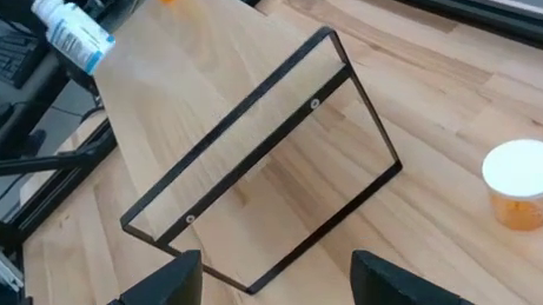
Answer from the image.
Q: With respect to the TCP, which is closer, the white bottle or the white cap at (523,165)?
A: The white cap.
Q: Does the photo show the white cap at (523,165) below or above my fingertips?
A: Above.
